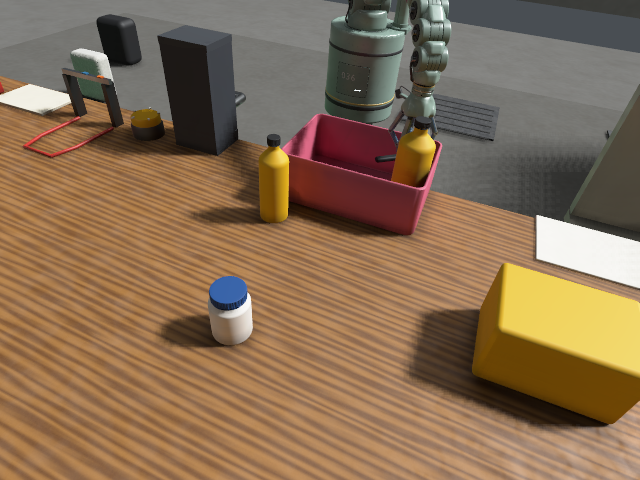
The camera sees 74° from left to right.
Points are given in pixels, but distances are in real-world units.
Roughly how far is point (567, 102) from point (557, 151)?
1158 millimetres

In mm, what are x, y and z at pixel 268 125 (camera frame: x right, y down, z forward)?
(-403, -896, 3301)

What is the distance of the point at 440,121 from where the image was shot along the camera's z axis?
3.507 meters

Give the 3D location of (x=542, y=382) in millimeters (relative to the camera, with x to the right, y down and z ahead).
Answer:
(421, 270, 798)

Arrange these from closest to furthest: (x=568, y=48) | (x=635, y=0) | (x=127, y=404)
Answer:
(x=127, y=404) < (x=568, y=48) < (x=635, y=0)

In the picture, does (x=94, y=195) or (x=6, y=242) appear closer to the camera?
(x=6, y=242)

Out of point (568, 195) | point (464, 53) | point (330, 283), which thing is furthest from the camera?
point (464, 53)

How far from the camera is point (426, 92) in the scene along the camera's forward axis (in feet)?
3.717

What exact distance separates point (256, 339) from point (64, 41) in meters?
4.933

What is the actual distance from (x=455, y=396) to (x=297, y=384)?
0.311m

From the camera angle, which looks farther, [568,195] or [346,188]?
[568,195]

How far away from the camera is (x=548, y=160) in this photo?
3.178 m

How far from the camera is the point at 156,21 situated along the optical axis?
17.082ft

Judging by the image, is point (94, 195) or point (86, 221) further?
point (94, 195)

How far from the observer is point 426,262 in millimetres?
1116

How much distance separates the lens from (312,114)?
137.99 inches

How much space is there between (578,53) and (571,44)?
408 mm

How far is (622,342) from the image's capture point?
755 mm

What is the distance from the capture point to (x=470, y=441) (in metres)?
0.764

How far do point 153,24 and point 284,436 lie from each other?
5614mm

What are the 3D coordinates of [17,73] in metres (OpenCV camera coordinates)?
(-2.675, -1.472, 3.731)

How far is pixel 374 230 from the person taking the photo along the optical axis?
1202 millimetres

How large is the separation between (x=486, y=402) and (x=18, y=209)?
1.273 m
